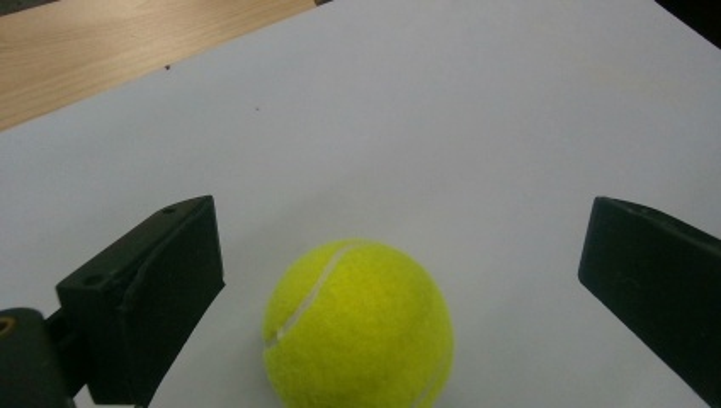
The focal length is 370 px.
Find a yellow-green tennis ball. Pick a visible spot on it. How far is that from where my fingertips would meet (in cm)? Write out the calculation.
Where the fingertips would meet: pixel (394, 225), depth ≈ 11.2 cm
Yellow-green tennis ball: pixel (359, 332), depth ≈ 10.3 cm
Ahead = object depth − fingertip depth = 10.3 − 11.2 = -0.9 cm
Right of the fingertips ≈ -1.0 cm
Down from the fingertips ≈ 3.0 cm
Distance = √(ahead² + right² + down²) = √((-0.9)² + (-1.0)² + 3.0²) = 3.3 cm
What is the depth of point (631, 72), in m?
0.28
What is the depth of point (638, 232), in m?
0.08
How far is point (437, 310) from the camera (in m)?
0.12
